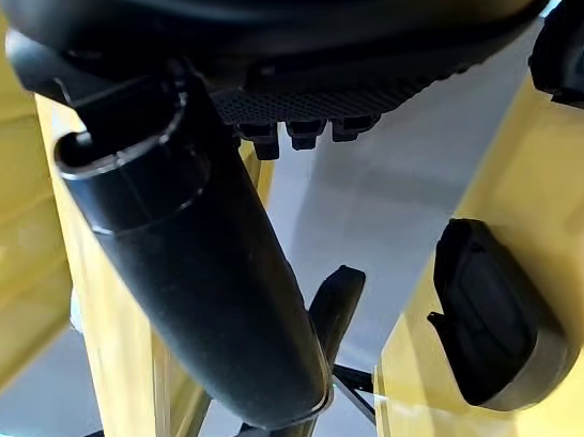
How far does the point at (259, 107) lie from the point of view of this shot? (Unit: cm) About 7.7 cm.
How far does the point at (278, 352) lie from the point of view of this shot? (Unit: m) About 0.085 m.
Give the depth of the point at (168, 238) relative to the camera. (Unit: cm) About 6.2 cm.
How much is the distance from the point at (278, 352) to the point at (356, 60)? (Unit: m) About 0.071 m.
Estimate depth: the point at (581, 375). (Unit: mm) About 284 mm.
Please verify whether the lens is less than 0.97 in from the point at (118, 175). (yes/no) No.
